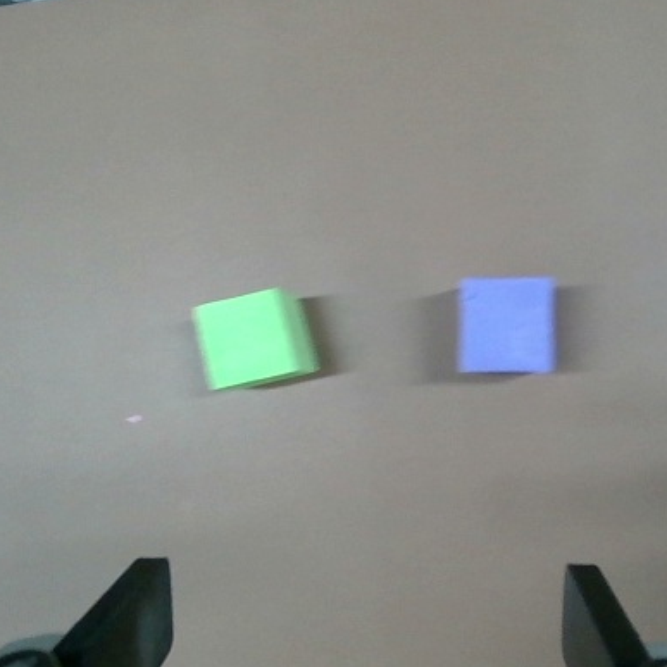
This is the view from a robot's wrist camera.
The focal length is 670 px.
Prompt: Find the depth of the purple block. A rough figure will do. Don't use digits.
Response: Forty-five centimetres

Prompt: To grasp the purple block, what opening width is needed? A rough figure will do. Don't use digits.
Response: Six centimetres

